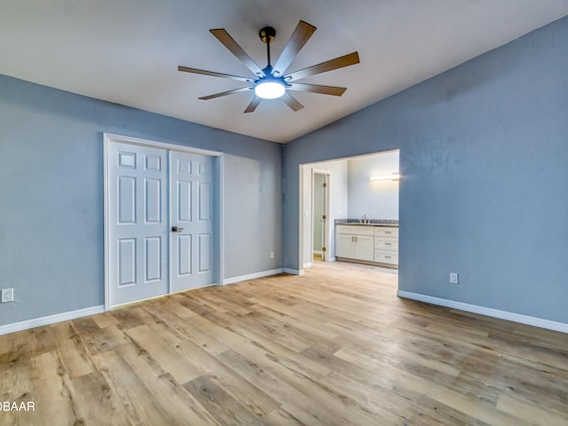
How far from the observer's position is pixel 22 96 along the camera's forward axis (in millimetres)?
2672

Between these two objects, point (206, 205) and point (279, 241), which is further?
point (279, 241)

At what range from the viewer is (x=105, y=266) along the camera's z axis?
3.19 meters

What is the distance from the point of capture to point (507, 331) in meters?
2.84

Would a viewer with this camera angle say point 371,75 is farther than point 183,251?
No

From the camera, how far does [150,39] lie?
7.56 ft

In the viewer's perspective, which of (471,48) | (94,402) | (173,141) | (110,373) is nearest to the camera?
(94,402)

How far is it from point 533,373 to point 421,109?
3073 mm

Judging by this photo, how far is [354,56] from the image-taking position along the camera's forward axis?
6.39 ft

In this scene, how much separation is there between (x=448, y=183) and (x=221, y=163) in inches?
129

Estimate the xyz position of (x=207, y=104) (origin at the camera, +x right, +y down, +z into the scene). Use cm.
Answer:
(-102, -144, 353)

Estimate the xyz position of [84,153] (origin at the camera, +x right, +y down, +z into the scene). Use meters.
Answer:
(-2.33, -0.70, 3.06)

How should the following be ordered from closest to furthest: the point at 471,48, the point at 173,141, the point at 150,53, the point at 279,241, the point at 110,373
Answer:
the point at 110,373, the point at 150,53, the point at 471,48, the point at 173,141, the point at 279,241

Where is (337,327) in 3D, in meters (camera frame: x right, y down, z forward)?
(0.55, 1.20, 2.85)

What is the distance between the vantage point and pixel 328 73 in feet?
10.3

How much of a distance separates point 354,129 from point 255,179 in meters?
1.90

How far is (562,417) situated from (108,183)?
4385 mm

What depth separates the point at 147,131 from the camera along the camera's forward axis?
3.56 m

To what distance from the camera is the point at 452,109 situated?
11.5ft

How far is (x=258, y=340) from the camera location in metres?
2.54

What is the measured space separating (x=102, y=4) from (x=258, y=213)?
3.55 meters

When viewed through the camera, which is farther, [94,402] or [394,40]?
[394,40]

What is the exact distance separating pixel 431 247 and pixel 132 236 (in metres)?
3.99
